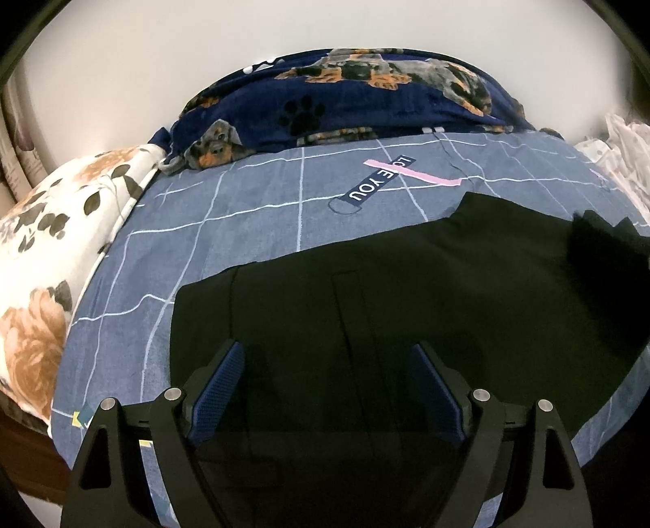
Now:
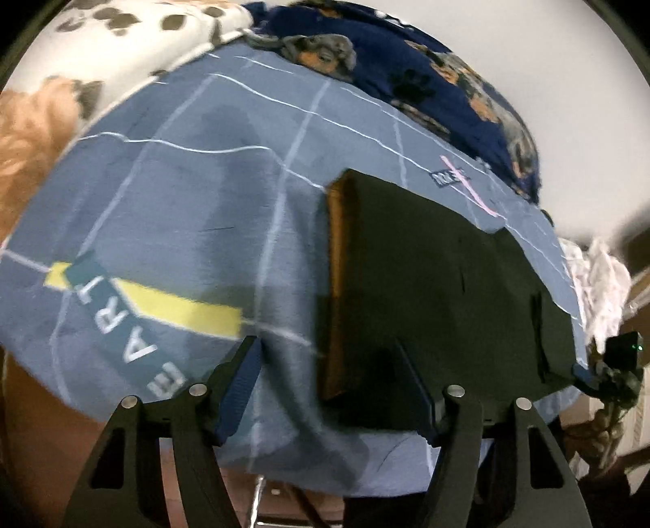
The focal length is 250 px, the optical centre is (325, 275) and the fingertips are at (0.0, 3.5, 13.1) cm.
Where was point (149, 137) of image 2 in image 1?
[101, 313]
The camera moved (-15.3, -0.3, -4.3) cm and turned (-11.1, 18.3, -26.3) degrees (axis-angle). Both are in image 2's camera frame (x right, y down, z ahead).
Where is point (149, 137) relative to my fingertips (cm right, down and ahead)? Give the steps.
Match in image 1: (101, 313)
Lens distortion: too large to triangulate
Depth by eye ~ 14.8 cm
Right of the camera ~ -14.9 cm
Down from the camera ~ -11.6 cm
From the fingertips = (right, down, depth) - fingertips = (-14.9, -11.6, 14.8) - (0.0, 3.5, 13.1) = (-14.9, -15.1, 1.7) cm
Is that point where the fingertips would close? no
